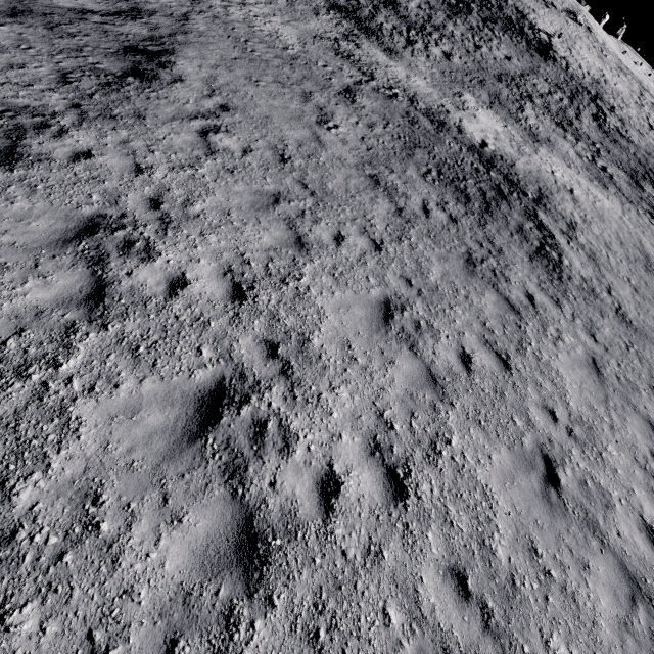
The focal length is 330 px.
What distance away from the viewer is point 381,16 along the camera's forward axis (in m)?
24.7

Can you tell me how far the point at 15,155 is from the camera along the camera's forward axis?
20.7ft

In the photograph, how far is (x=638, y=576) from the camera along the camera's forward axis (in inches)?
198

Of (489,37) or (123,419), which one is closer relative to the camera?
(123,419)

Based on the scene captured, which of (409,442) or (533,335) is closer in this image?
(409,442)

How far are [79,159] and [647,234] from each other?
23.5 m

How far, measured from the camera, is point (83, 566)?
316cm

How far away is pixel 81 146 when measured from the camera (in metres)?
7.14

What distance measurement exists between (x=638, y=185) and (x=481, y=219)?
1896 centimetres

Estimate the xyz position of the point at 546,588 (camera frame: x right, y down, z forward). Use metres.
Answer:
(3.00, 3.57, 4.47)

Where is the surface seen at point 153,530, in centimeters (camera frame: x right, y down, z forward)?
(-185, 218, 350)

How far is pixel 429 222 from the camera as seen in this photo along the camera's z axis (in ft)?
33.7

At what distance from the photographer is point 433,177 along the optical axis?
12539 millimetres

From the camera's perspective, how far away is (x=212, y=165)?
8398 mm

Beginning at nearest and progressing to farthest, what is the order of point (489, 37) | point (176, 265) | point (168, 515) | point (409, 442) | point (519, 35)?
point (168, 515), point (409, 442), point (176, 265), point (489, 37), point (519, 35)

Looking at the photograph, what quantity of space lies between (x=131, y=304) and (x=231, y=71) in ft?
38.7

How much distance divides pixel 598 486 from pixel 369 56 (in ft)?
77.6

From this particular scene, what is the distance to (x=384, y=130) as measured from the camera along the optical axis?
45.1 feet

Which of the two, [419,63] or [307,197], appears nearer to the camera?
[307,197]

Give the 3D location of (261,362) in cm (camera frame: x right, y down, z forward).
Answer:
(-106, 56, 524)

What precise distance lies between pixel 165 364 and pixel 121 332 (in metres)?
0.82

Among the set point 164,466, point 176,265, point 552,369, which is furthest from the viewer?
point 552,369

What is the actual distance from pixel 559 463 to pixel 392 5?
116ft
